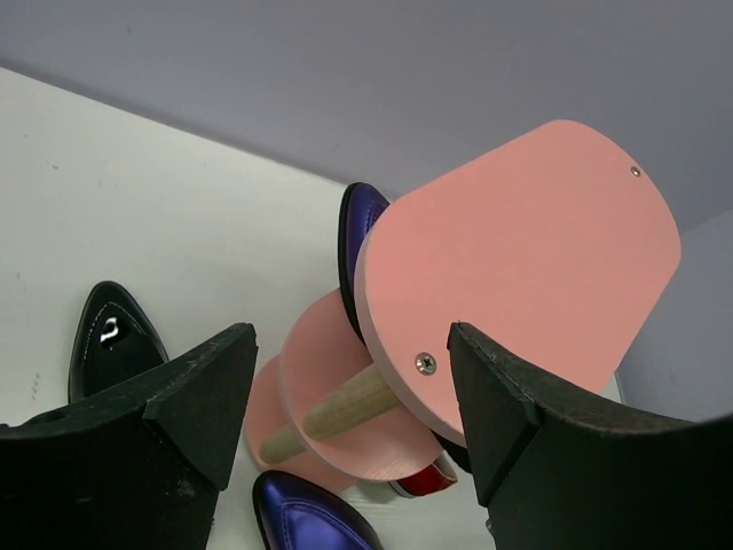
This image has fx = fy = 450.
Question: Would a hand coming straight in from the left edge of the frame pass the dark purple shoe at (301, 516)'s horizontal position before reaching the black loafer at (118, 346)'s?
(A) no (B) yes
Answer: A

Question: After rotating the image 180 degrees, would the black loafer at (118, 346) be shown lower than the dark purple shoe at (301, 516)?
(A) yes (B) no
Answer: A

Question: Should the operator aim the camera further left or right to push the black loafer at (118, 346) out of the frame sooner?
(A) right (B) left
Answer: A

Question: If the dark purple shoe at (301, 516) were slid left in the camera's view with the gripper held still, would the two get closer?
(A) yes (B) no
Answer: B

